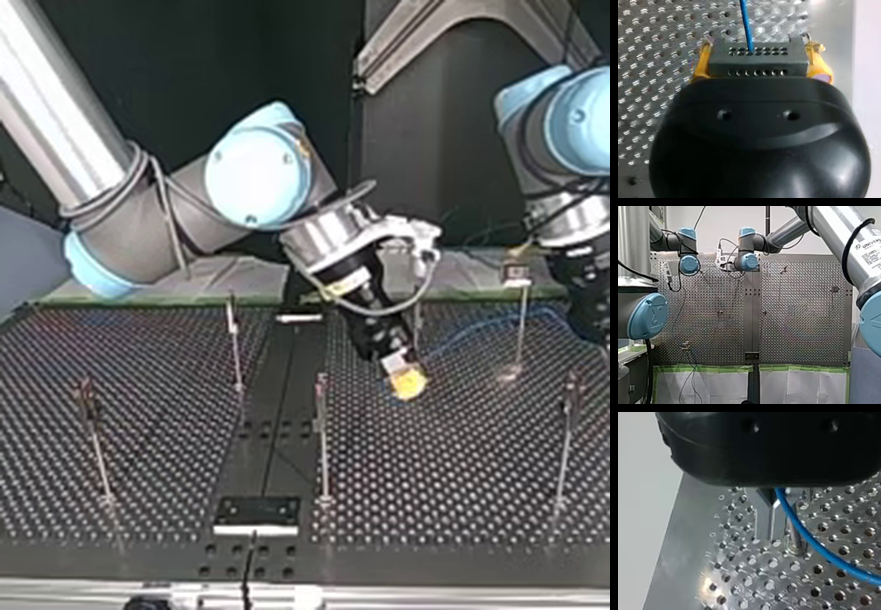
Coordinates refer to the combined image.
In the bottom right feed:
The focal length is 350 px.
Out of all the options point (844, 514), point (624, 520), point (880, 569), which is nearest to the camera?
point (880, 569)

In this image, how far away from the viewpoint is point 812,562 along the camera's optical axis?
31.7 cm

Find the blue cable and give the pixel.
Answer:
(842,565)

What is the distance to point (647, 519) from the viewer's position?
1.227ft

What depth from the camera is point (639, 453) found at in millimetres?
413

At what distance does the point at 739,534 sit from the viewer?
34.0 centimetres

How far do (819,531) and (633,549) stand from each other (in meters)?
0.19

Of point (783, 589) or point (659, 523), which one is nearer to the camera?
point (783, 589)

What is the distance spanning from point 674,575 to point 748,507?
0.10 meters

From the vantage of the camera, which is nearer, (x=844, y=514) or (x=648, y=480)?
(x=844, y=514)

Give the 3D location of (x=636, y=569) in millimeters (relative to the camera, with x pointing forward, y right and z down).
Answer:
(352, -113, 58)

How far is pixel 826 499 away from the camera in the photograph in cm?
33.8

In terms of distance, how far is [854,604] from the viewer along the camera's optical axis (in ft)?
0.97

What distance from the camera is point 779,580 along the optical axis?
1.037ft

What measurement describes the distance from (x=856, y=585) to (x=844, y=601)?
0.057 feet

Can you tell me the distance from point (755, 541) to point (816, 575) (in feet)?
0.21

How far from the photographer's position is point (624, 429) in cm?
43.5

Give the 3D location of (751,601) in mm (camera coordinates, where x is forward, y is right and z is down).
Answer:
(313, 2, 79)
